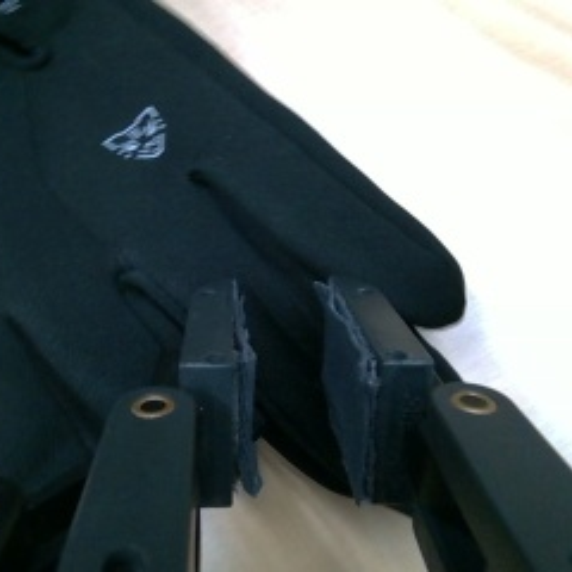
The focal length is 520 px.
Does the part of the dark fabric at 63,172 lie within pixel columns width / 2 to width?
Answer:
no
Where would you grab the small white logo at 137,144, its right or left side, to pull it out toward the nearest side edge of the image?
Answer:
left
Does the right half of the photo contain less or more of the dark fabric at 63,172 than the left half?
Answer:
less
